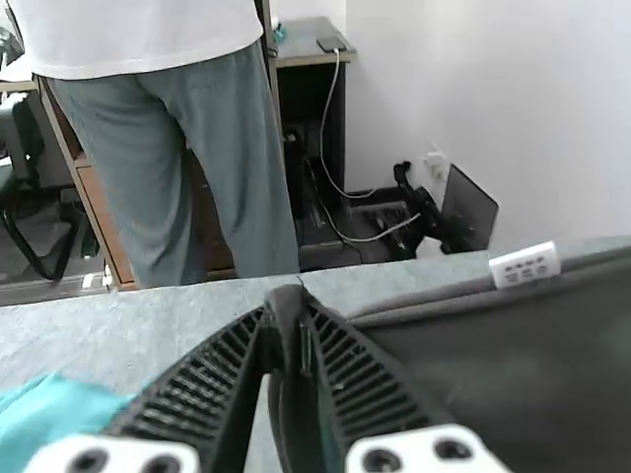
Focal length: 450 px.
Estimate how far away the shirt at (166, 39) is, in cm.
68.2
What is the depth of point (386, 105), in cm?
170.3
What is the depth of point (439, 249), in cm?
146.2
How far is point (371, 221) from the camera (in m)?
1.755
